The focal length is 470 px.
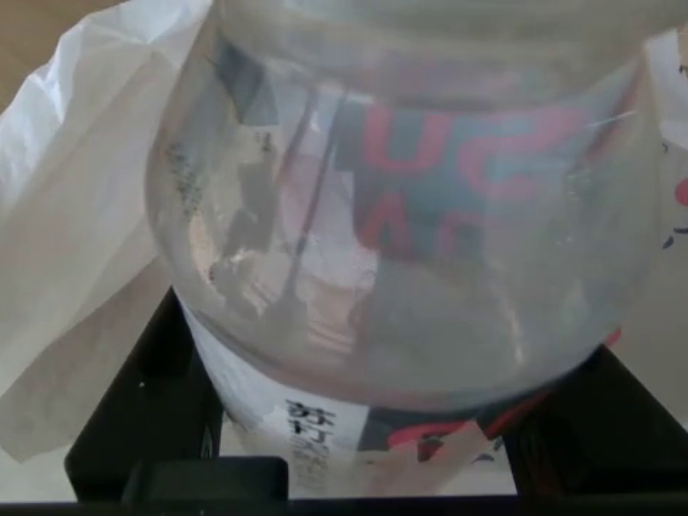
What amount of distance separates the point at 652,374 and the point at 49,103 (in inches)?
10.06

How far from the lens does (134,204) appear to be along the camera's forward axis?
0.212 metres

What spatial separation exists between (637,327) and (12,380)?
0.811 feet

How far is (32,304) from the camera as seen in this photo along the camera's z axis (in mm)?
185

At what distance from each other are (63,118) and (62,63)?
0.022 meters

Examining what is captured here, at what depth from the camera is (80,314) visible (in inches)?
7.88

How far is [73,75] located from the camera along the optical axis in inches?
7.13

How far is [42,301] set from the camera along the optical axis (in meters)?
0.189

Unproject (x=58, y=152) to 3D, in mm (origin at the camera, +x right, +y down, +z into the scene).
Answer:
(-122, -45, 187)

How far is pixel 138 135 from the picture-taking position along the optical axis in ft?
0.666

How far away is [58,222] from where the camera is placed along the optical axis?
193 millimetres

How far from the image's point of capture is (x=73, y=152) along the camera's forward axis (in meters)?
0.190

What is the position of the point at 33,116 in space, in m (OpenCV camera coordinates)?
(-0.130, -0.059, 0.182)

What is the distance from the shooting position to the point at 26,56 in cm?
34.0

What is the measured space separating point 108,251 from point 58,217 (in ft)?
0.086

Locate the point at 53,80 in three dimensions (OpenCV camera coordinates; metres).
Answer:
(-0.119, -0.073, 0.179)
